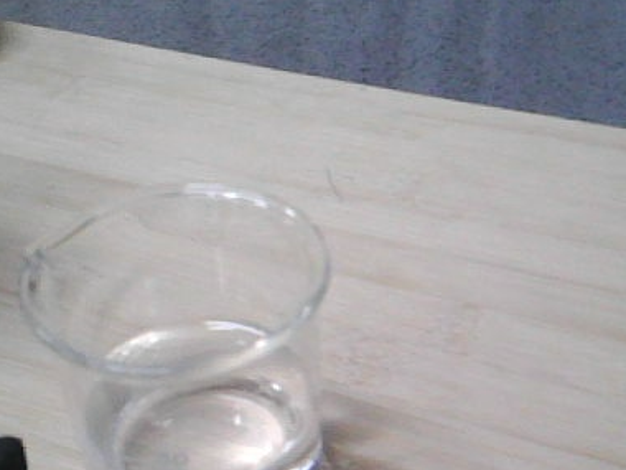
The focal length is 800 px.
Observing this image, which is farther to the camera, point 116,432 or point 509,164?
point 509,164

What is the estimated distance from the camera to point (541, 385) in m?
0.183

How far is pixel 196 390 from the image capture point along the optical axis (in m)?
0.138

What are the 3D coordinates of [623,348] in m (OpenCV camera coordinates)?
(0.075, 0.028, 0.193)

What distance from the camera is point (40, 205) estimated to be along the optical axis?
9.84 inches

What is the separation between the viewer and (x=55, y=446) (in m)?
0.169

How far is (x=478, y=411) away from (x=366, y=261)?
0.061 meters

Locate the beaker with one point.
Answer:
(195, 388)

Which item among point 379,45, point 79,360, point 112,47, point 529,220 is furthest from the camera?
point 379,45

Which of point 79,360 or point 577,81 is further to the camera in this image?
point 577,81

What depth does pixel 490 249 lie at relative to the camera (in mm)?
228

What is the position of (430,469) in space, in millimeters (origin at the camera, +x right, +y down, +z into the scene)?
(24, 48, 164)

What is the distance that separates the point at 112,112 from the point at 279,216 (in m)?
0.168

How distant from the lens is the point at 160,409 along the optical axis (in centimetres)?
13.8

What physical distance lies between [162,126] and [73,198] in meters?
0.051

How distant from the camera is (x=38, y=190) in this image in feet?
0.844

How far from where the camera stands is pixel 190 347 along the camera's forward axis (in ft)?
0.518

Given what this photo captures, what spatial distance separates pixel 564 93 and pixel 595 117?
2.6 cm
